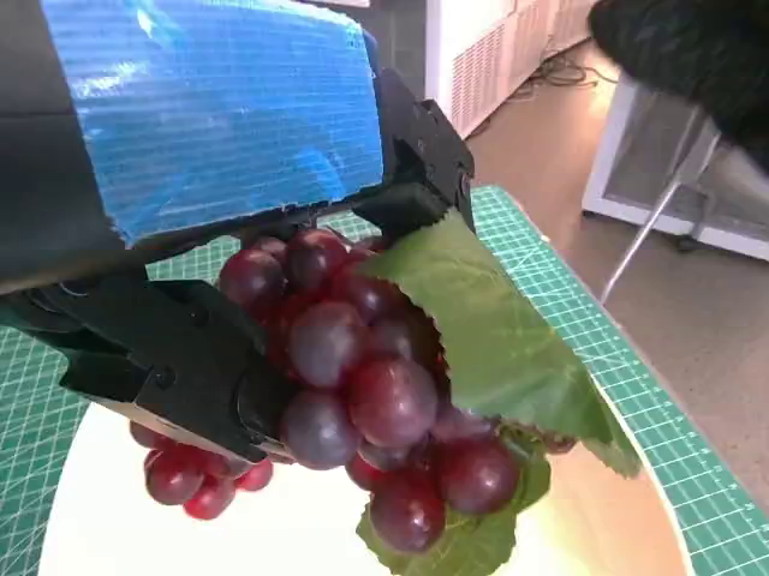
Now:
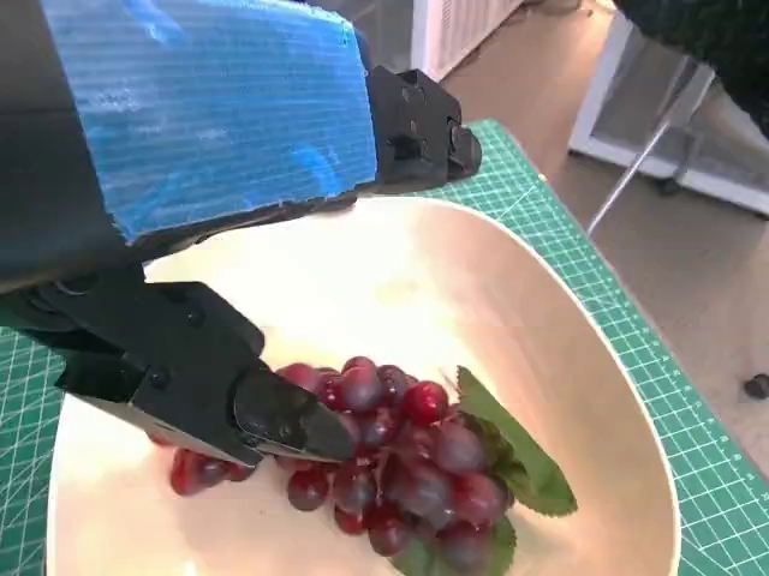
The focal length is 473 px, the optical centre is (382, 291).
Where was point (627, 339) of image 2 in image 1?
[638, 399]
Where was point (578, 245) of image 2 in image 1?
[583, 304]
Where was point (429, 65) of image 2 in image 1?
hidden
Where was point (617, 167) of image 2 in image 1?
[631, 226]
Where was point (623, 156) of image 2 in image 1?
[636, 215]
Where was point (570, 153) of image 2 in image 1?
[583, 214]
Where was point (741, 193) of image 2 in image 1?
[762, 248]
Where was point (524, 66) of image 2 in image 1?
[533, 134]
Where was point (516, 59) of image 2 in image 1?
[525, 128]
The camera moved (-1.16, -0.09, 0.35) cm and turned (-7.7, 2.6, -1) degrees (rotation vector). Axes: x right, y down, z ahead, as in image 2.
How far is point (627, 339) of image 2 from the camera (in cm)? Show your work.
In image 1: (638, 399)
Lens distortion: small
Corrected for the turn = (638, 399) rotated by (7.7, -2.6, 1) degrees = (605, 336)
Shift in x = 605 - 627 = -22 px
Pixels from centre = 605 - 382 = 223 px
Depth = (focal length * move right - pixels from centre * move ahead) / shift = (473 * (-1.16) - 223 * 0.35) / (-22) = (-548.68 - 78.05) / (-22) = -626.73 / (-22) = 28.5 cm
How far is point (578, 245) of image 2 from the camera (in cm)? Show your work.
In image 1: (583, 304)
Lens distortion: small
Corrected for the turn = (583, 304) rotated by (7.7, -2.6, 1) degrees = (559, 244)
Shift in x = 559 - 578 = -19 px
Pixels from centre = 559 - 382 = 177 px
Depth = (focal length * move right - pixels from centre * move ahead) / shift = (473 * (-1.16) - 177 * 0.35) / (-19) = (-548.68 - 61.95) / (-19) = -610.63 / (-19) = 32.1 cm
